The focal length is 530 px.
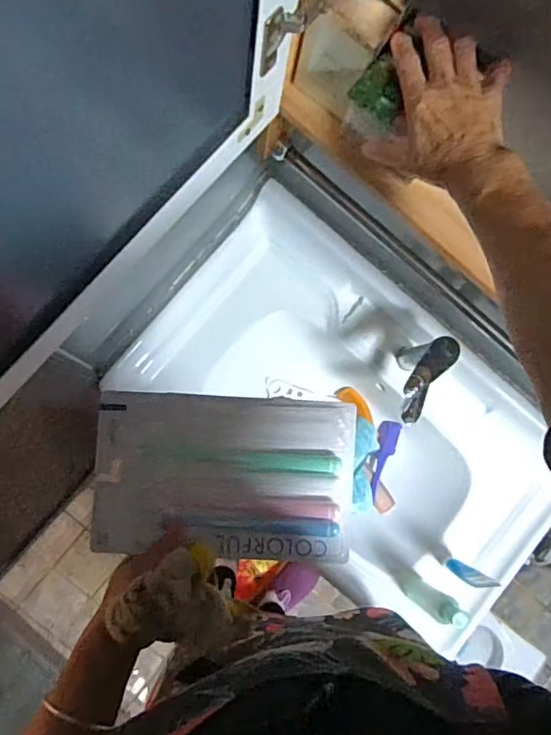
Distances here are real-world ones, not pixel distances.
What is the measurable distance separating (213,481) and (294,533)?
8.9 cm

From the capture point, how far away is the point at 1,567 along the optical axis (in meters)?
1.48

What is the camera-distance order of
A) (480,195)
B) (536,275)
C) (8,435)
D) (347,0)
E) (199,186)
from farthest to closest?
1. (8,435)
2. (199,186)
3. (347,0)
4. (480,195)
5. (536,275)

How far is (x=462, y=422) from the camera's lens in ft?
3.33

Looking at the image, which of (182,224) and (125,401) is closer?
(125,401)

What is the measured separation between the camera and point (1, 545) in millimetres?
1481

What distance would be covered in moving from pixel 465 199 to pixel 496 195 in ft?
0.09

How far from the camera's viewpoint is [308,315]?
100.9cm

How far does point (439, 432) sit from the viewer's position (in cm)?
102.9

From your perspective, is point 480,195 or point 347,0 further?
point 347,0

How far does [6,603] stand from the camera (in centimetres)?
146.5

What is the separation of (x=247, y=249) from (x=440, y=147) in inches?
21.96

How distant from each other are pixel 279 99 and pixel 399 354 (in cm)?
55.4

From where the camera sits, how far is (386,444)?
106.9cm

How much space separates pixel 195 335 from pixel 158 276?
4.90 inches

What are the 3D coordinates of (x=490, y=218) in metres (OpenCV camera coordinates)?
(0.157, -0.108, 0.399)

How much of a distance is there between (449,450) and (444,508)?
0.11m

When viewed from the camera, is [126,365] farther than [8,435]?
No

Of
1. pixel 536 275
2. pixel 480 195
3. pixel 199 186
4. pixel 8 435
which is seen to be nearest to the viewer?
pixel 536 275

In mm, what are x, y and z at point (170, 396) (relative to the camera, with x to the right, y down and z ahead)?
(-99, 28, 496)

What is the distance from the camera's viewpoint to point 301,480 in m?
0.49

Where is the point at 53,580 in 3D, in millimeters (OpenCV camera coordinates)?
(-663, 636, 1536)

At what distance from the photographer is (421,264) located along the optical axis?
662 millimetres
